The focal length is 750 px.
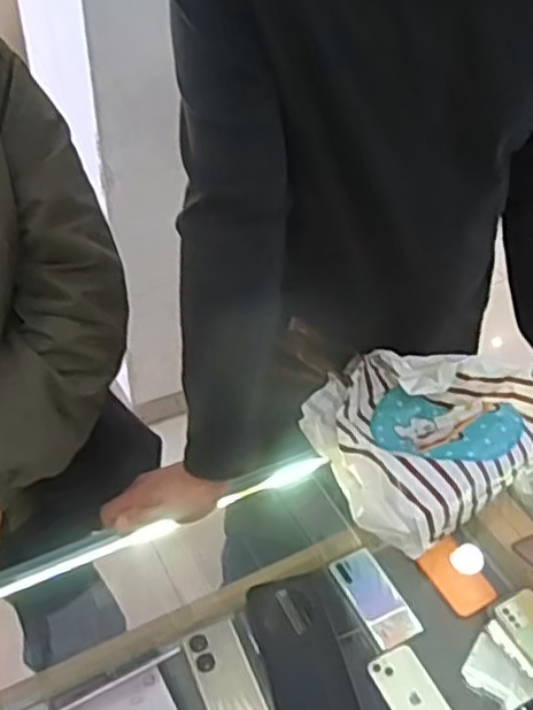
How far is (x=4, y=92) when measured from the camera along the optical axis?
2.510 ft

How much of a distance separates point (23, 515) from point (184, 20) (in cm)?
60.3

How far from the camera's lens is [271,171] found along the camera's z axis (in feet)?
2.583

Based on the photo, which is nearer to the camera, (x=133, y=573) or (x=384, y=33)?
(x=384, y=33)

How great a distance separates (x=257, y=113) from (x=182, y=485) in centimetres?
41.8

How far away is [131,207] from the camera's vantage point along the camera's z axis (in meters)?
1.827

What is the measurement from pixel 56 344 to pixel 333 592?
584 mm

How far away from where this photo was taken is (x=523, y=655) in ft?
3.553

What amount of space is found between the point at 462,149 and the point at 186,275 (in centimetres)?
33.7

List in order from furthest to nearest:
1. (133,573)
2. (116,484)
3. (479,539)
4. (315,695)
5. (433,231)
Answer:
(133,573) → (479,539) → (116,484) → (433,231) → (315,695)

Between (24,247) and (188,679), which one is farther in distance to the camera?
(188,679)

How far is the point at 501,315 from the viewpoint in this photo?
1.146 m

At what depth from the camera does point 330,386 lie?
0.988 metres

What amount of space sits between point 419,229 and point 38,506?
57.4 cm

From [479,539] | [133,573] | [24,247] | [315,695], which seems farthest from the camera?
[133,573]

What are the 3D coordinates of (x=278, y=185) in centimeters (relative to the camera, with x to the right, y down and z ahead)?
(1.4, -18.0, 80.0)

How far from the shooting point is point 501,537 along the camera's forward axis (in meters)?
1.204

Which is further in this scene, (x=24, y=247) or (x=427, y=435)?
(x=427, y=435)

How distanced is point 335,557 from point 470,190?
636mm

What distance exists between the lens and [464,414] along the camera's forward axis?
3.097 ft

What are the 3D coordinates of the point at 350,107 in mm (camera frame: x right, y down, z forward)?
(87, -254, 766)

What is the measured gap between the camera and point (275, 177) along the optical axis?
793 mm

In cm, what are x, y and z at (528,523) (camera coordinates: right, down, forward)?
(42.9, 27.5, 120.4)
